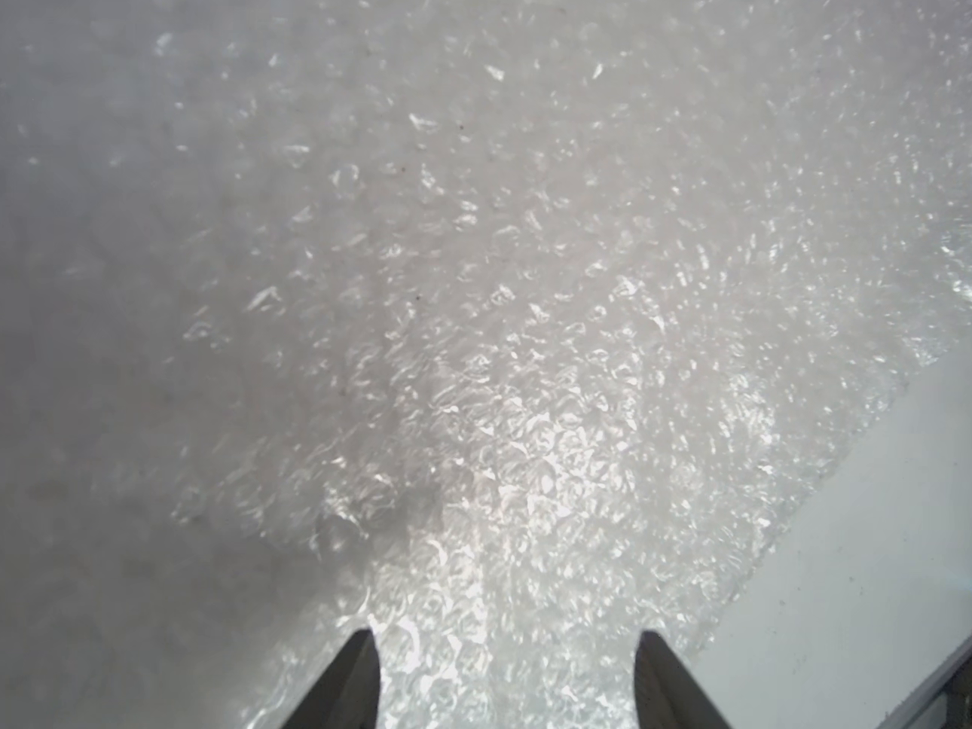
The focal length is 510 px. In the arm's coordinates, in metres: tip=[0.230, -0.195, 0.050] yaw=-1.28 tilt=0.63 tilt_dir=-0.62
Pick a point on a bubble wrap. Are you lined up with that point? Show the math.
Bubble wrap: at (326, 257)
Where the gripper would land if it went straight down: (394, 556)
Error right in the picture: about -0.015 m
Error up in the picture: about 0.066 m
Picture right, in the arm's axes = (cos(yaw), sin(yaw)) = (cos(-1.28), sin(-1.28)) = (0.287, -0.958)
Picture up, in the arm's axes = (-sin(yaw), cos(yaw)) = (0.958, 0.287)
Move = error right * picture right + error up * picture up = -0.015 * (0.287, -0.958) + 0.066 * (0.958, 0.287) = (0.059, 0.033) m
Target = tip + move = (0.230, -0.195) + (0.059, 0.033) = (0.289, -0.162) m
Length of the move = sqrt(0.059^2 + 0.033^2) = 0.068 m
Lined up (within 0.02 m)? 0.068 >= 0.02, so no
